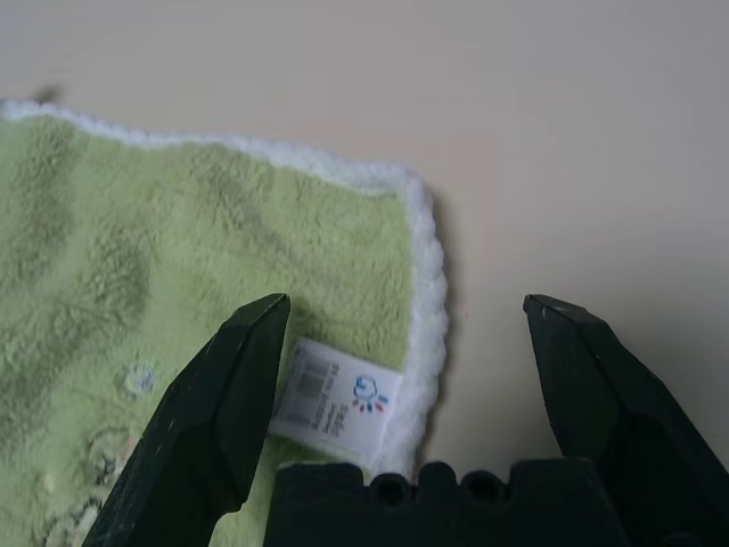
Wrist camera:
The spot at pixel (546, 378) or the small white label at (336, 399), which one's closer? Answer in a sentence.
Of the small white label at (336, 399) and the spot at pixel (546, 378), the shallower in depth is the spot at pixel (546, 378).
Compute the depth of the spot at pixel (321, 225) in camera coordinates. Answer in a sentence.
The distance between the lens and the spot at pixel (321, 225) is 15.4 centimeters.
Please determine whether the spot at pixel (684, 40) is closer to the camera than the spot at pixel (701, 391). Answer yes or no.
No
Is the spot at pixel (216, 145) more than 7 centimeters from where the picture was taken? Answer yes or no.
Yes
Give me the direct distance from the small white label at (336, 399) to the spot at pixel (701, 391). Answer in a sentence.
Measured point to point, the small white label at (336, 399) and the spot at pixel (701, 391) are 10.0 centimeters apart.
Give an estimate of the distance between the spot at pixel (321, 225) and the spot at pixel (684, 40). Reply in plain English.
Straight-line distance, the spot at pixel (321, 225) to the spot at pixel (684, 40): 14.9 centimeters.
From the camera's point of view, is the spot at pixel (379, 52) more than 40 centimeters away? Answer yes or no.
No
